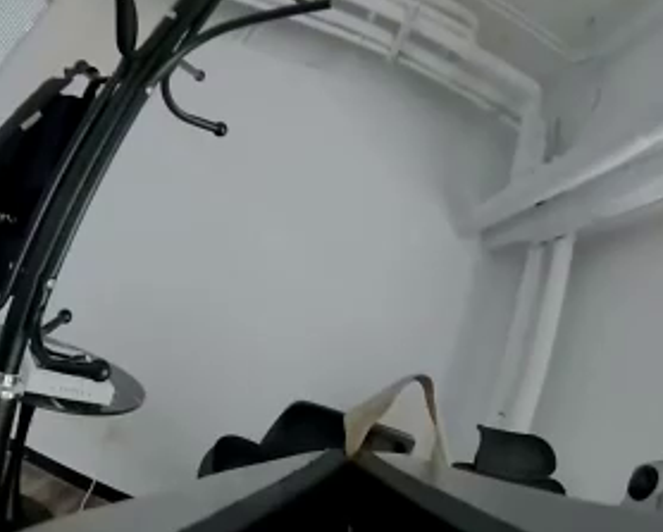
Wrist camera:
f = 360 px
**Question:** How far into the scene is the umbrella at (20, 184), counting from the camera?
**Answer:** 15.4 inches

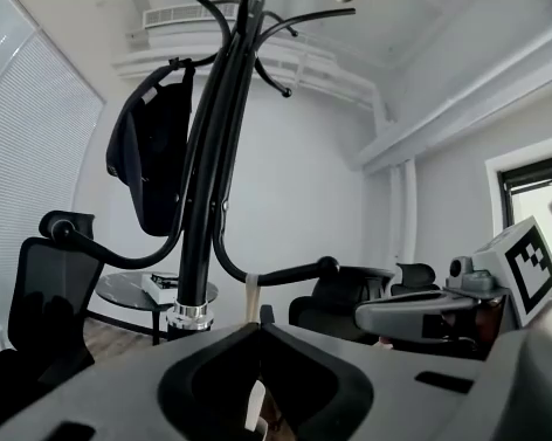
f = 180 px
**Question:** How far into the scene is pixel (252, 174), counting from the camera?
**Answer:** 65.0 inches

